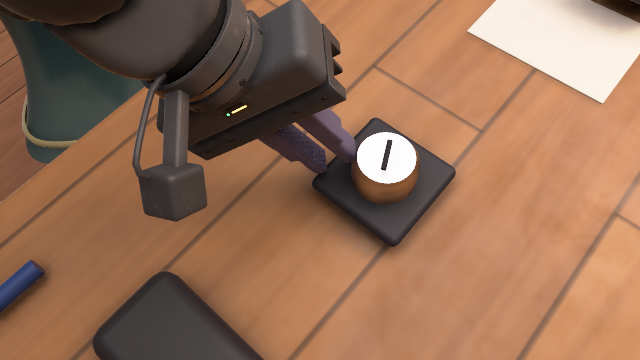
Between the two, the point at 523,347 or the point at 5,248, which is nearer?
the point at 523,347

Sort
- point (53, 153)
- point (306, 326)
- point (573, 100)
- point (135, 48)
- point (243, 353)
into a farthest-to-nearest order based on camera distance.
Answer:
point (53, 153) → point (573, 100) → point (306, 326) → point (243, 353) → point (135, 48)

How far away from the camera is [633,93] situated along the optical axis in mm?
421

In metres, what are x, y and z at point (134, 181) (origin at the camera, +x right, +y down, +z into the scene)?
(-0.160, 0.001, 0.407)

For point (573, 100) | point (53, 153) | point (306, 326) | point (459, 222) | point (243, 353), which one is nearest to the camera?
point (243, 353)

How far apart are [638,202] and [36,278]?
47.3 cm

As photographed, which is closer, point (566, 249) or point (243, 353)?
point (243, 353)

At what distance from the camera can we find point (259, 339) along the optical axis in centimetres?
34.1

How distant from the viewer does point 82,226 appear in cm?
39.0

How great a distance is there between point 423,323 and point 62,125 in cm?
96.5

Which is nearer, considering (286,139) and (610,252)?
(286,139)

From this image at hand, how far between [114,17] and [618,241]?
37.3 centimetres

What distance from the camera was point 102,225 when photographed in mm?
390

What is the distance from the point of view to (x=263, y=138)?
327 mm

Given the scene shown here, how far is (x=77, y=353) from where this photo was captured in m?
0.344

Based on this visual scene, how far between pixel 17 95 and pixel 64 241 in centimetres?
131.9

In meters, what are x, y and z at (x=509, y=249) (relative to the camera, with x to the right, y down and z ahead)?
(0.145, 0.053, 0.362)

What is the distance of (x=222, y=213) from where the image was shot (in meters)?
0.389

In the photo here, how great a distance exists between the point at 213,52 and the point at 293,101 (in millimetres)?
59

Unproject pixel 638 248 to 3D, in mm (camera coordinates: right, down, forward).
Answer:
(241, 52, 356)

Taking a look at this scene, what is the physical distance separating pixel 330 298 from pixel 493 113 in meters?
0.218

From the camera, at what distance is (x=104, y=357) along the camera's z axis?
31.8 centimetres

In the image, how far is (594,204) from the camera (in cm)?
37.5
